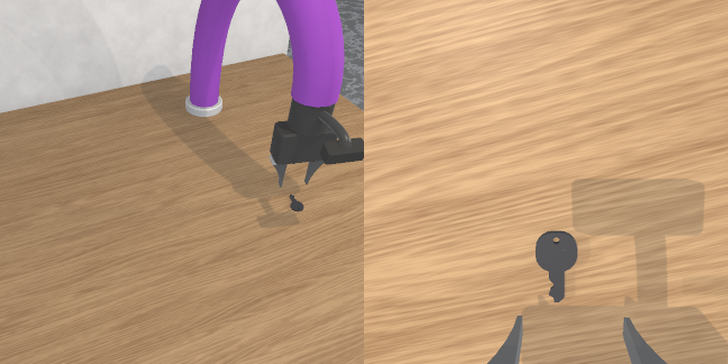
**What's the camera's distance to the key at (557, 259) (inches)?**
7.3 in

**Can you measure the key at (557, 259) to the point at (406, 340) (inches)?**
4.2 in

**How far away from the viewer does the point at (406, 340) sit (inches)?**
7.9 in

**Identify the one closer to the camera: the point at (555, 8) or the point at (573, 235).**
the point at (555, 8)

